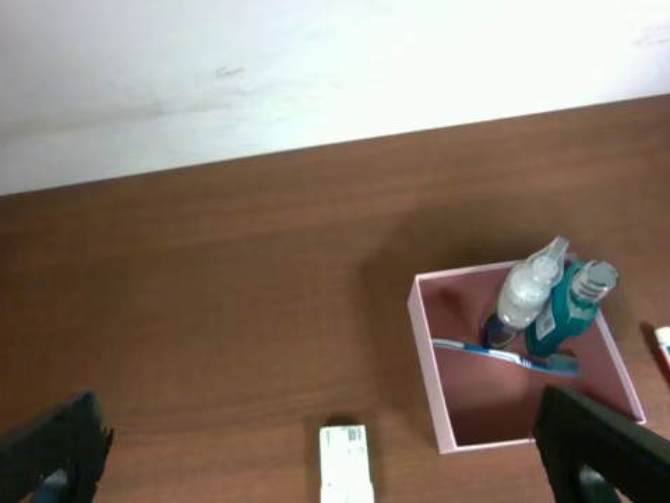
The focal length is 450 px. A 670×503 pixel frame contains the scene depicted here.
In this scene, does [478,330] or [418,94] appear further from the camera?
[418,94]

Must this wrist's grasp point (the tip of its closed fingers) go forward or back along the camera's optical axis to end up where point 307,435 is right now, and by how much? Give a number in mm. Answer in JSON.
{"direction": "forward", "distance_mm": 451}

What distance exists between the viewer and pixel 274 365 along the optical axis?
589 mm

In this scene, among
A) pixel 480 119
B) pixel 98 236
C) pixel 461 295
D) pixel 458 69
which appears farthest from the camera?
pixel 480 119

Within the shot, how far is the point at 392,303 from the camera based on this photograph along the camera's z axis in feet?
2.028

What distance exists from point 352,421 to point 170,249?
1.194 ft

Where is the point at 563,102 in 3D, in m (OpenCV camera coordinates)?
(0.374, -0.244, 0.746)

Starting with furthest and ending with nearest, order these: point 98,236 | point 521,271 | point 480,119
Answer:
point 480,119, point 98,236, point 521,271

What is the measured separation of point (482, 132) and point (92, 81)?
1.910ft

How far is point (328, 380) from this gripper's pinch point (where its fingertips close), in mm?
497

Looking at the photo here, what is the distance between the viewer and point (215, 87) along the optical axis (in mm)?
621

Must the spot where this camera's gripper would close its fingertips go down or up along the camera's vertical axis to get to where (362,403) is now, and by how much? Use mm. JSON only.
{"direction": "down", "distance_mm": 153}

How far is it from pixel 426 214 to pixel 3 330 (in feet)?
2.085

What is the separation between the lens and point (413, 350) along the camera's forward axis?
23.10 inches

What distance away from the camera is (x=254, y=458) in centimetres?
53.7

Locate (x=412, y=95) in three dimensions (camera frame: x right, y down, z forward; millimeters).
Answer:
(117, -235, 686)

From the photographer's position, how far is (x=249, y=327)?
614 millimetres

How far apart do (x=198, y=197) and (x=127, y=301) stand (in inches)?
7.56

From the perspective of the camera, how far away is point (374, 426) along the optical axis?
1.795 feet

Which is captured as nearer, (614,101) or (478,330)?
(478,330)

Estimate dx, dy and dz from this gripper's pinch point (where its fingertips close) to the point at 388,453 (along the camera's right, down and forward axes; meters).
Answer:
(0.066, 0.204, 0.437)

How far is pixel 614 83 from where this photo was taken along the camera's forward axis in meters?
0.724

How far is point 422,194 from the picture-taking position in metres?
0.697

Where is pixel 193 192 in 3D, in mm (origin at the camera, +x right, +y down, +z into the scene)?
(-229, -96, 726)

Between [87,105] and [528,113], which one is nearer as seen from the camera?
[87,105]

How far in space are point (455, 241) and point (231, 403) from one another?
1.244ft

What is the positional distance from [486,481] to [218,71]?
60.5 cm
